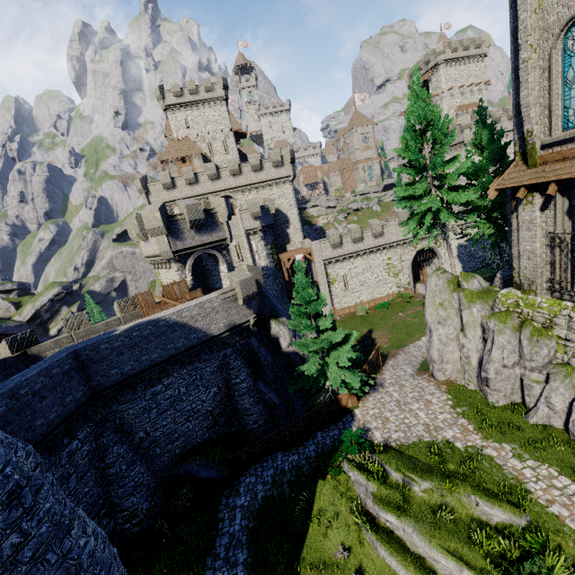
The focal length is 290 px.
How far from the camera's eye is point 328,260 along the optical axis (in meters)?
38.2

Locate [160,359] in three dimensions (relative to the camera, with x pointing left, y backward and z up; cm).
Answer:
(751, -1698, -427)

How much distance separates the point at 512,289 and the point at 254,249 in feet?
93.0

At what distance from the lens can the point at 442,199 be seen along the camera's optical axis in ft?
64.5

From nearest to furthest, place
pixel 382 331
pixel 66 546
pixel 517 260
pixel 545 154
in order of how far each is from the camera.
pixel 66 546
pixel 545 154
pixel 517 260
pixel 382 331

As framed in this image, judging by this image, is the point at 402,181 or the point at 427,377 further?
the point at 402,181

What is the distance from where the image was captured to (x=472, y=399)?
52.5 feet

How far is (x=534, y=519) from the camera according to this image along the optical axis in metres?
10.1

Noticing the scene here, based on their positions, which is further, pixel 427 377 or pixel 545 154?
pixel 427 377

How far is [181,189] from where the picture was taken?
38625 millimetres

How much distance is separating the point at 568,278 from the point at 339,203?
67.5 metres

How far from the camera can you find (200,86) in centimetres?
4712

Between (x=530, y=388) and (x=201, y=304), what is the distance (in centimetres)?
1831

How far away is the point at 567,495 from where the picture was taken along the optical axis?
414 inches

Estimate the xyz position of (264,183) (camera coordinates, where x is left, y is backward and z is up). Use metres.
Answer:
(3.24, -40.66, 14.67)

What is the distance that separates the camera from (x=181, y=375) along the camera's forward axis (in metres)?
18.3

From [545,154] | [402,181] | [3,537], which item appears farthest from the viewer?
[402,181]

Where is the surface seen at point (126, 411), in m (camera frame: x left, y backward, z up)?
(9.18, -16.36, -7.03)

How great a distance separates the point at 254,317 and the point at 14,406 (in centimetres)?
1302

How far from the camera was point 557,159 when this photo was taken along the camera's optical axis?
40.5 ft

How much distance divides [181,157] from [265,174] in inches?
680

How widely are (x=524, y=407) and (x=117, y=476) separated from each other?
21333mm

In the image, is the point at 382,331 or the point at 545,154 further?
the point at 382,331
